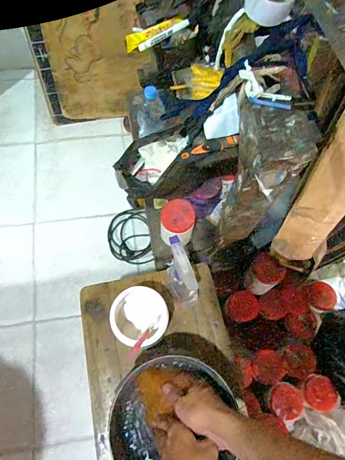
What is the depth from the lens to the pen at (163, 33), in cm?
72.2
